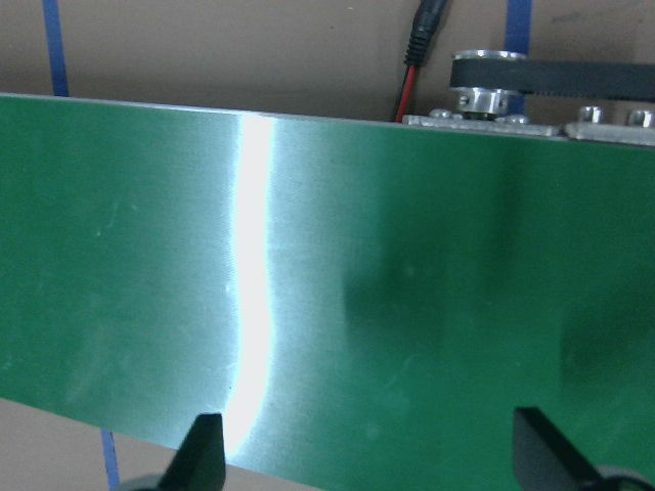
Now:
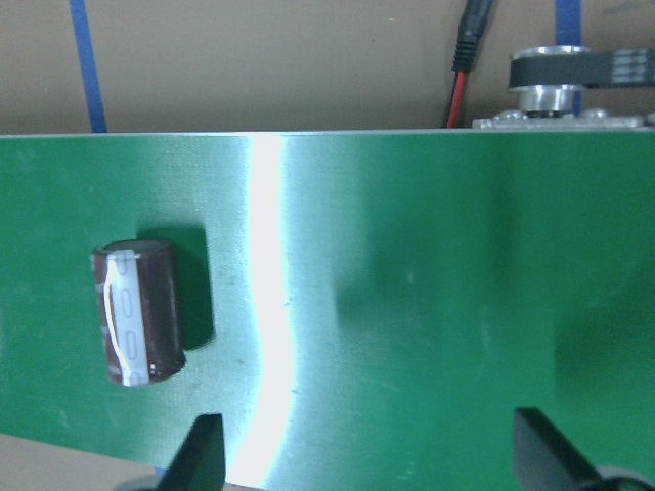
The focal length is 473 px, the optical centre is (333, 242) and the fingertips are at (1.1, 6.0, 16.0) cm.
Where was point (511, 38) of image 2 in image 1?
[462, 37]
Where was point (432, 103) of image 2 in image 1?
[383, 95]
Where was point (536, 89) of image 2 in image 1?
[473, 91]
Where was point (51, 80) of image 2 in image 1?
[16, 37]
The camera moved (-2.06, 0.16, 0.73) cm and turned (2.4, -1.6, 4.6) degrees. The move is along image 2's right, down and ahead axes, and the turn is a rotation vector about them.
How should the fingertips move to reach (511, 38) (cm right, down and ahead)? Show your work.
Match in image 1: (462, 37)
Lens distortion: small
Corrected for the turn = (462, 37) rotated by (-2.4, 1.6, -4.6) degrees = (458, 49)
Disparity in x = 458 - 511 = -53 px
Pixels from centre = 458 - 333 = 125 px
Depth = (focal length * move right - pixels from centre * move ahead) / disparity = (473 * (-2.06) - 125 * 0.73) / (-53) = (-974.38 - 91.25) / (-53) = -1065.63 / (-53) = 20.1 cm
Right of the camera = (x - centre x) * depth / focal length = (511 - 333) * 20.1 / 473 = 7.6 cm
Down from the camera = (y - centre y) * depth / focal length = (38 - 242) * 20.1 / 473 = -8.7 cm
From the fingertips = (right, down, depth) - fingertips = (7.6, -8.7, 20.1) - (1.1, 6.0, 16.0) = (6.5, -14.7, 4.1) cm
Between the fingers? no
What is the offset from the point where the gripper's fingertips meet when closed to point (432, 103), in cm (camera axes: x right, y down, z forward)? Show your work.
Match in image 1: (383, 95)
Lens distortion: small
Corrected for the turn = (383, 95) rotated by (-2.4, 1.6, -4.6) degrees = (385, 112)
Disparity in x = 385 - 432 = -47 px
Pixels from centre = 385 - 333 = 52 px
Depth = (focal length * move right - pixels from centre * move ahead) / disparity = (473 * (-2.06) - 52 * 0.73) / (-47) = (-974.38 - 37.96) / (-47) = -1012.34 / (-47) = 21.5 cm
Right of the camera = (x - centre x) * depth / focal length = (432 - 333) * 21.5 / 473 = 4.5 cm
Down from the camera = (y - centre y) * depth / focal length = (103 - 242) * 21.5 / 473 = -6.3 cm
From the fingertips = (right, down, depth) - fingertips = (4.5, -6.3, 21.5) - (1.1, 6.0, 16.0) = (3.4, -12.3, 5.5) cm
Between the fingers? no
